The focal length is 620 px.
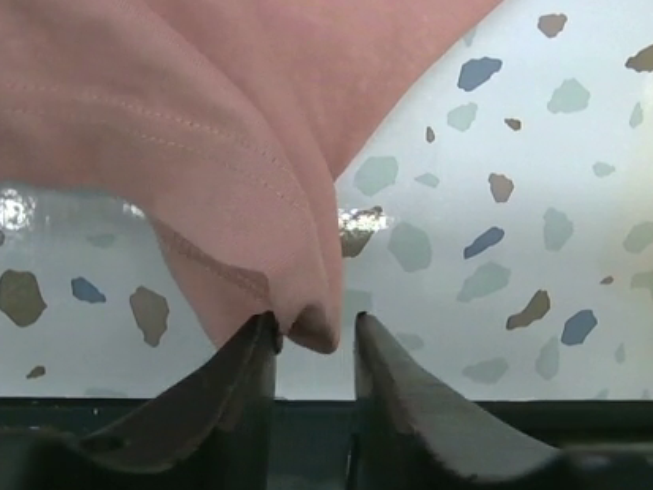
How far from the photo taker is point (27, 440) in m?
0.03

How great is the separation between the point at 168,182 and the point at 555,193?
0.457 feet

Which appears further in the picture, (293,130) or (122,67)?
(293,130)

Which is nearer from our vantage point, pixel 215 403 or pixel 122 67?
pixel 215 403

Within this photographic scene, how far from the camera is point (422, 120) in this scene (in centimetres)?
20.6

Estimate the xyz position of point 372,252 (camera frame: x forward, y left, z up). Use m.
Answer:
(0.214, -0.016, -0.002)

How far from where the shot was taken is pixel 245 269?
145 mm

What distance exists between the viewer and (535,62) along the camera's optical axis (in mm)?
208

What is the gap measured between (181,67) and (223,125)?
0.052ft

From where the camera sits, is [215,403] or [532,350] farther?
[532,350]

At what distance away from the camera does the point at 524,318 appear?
0.23 meters

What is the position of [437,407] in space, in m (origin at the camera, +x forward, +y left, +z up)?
(0.089, -0.016, -0.023)

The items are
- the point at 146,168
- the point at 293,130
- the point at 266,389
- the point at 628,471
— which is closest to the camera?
the point at 628,471

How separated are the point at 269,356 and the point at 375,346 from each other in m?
0.02

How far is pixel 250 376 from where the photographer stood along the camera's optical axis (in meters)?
0.10

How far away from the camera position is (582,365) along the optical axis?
0.24m

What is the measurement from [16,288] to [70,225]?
27 mm

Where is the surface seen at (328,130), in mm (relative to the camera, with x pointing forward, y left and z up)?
(198, 0, 36)

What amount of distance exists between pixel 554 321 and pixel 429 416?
0.16m

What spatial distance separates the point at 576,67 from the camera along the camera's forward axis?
21.1 cm

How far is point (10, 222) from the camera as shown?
19.0 cm

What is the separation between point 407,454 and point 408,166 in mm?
148

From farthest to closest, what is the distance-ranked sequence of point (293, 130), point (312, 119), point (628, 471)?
point (312, 119), point (293, 130), point (628, 471)
